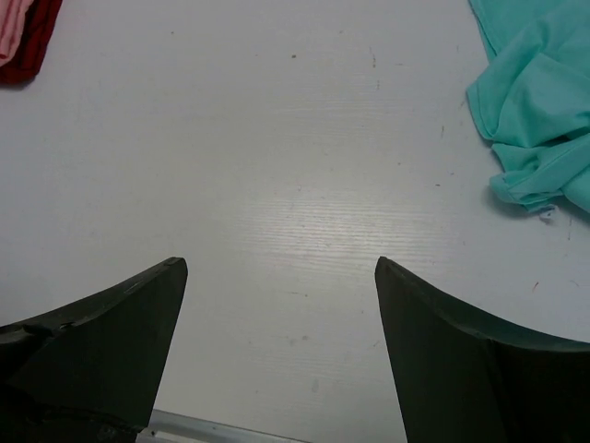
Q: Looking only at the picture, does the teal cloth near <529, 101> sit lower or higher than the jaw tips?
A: In the picture, the teal cloth near <529, 101> appears higher than the jaw tips.
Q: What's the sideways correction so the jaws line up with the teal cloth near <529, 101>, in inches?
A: Probably 10.4 in right.
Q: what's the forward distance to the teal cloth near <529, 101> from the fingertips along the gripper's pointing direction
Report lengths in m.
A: 0.279 m in the pointing direction.
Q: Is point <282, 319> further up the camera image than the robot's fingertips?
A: No.
